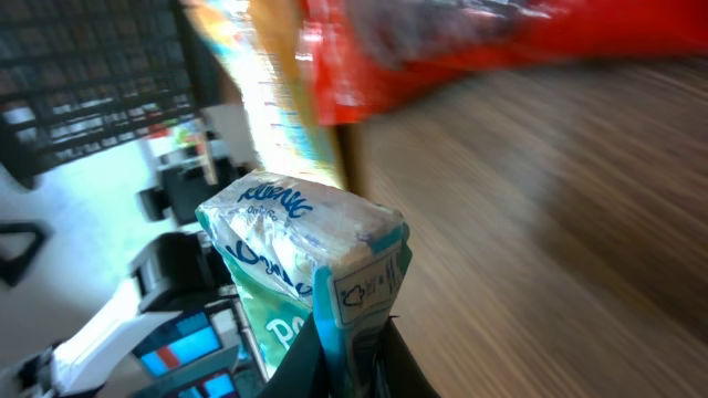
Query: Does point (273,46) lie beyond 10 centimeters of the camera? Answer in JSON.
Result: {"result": true}
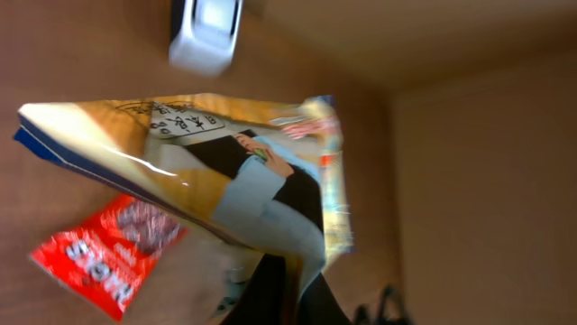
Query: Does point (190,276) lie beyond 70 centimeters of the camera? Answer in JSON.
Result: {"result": false}
